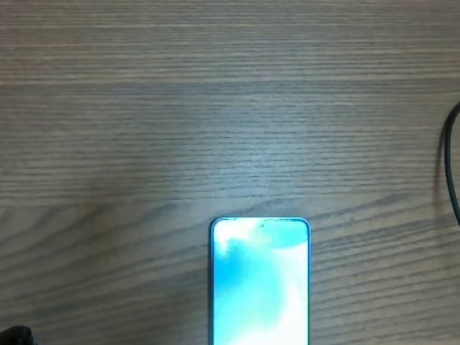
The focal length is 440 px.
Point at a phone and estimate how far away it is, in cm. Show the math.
Position in the image: (260, 244)
Edge pixels: (210, 324), (308, 324)
Span in pixels = 308 − 210 = 98 px
Physical span ≈ 7.4 cm
Depth = focal length × physical span ÷ span in pixels = 440 × 7.4 ÷ 98 = 33.2 cm
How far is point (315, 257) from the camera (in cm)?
34.4
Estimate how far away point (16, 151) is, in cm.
31.3
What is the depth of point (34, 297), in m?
0.311
